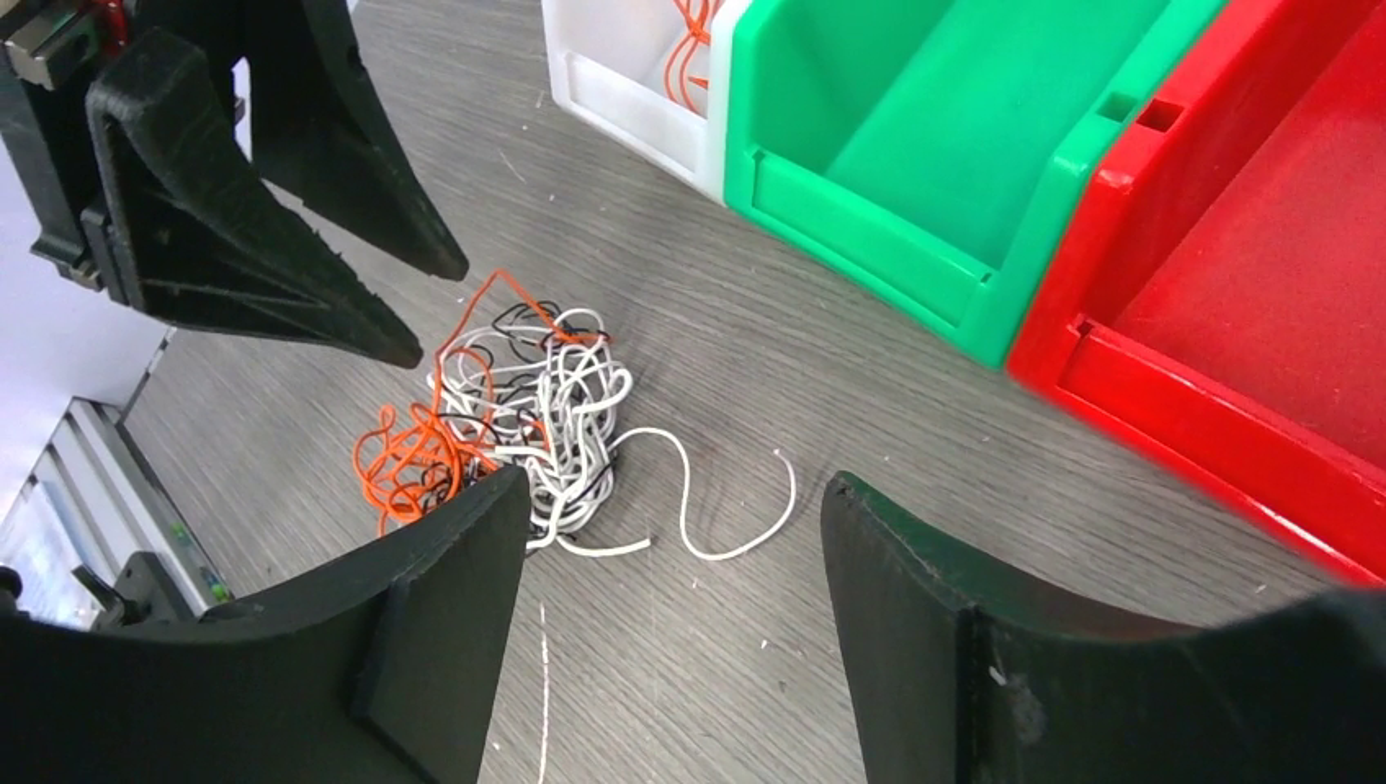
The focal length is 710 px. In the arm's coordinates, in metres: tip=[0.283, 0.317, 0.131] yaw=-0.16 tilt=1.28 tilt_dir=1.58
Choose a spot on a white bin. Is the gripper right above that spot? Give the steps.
White bin: pixel (613, 40)
Spot straight below the gripper: (835, 556)
Offset right in the picture ≈ -0.073 m
Offset up in the picture ≈ 0.235 m
Picture right, in the arm's axes = (cos(yaw), sin(yaw)) = (cos(-0.16), sin(-0.16)) = (0.987, -0.159)
Picture up, in the arm's axes = (-sin(yaw), cos(yaw)) = (0.159, 0.987)
Move = offset right × picture right + offset up × picture up = -0.073 × (0.987, -0.159) + 0.235 × (0.159, 0.987) = (-0.035, 0.244) m
Target = tip + move = (0.283, 0.317) + (-0.035, 0.244) = (0.248, 0.561) m
Distance to move = √((-0.035)² + 0.244²) = 0.246 m
Lined up (within 0.02 m)? 0.246 ≥ 0.02, so no
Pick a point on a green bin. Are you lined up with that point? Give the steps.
Green bin: pixel (930, 113)
Spot straight below the gripper: (835, 556)
Offset right in the picture ≈ 0.054 m
Offset up in the picture ≈ 0.162 m
Picture right, in the arm's axes = (cos(yaw), sin(yaw)) = (cos(-0.16), sin(-0.16)) = (0.987, -0.159)
Picture up, in the arm's axes = (-sin(yaw), cos(yaw)) = (0.159, 0.987)
Move = offset right × picture right + offset up × picture up = 0.054 × (0.987, -0.159) + 0.162 × (0.159, 0.987) = (0.079, 0.151) m
Target = tip + move = (0.283, 0.317) + (0.079, 0.151) = (0.362, 0.468) m
Distance to move = √(0.079² + 0.151²) = 0.170 m
Lined up (within 0.02 m)? 0.170 ≥ 0.02, so no
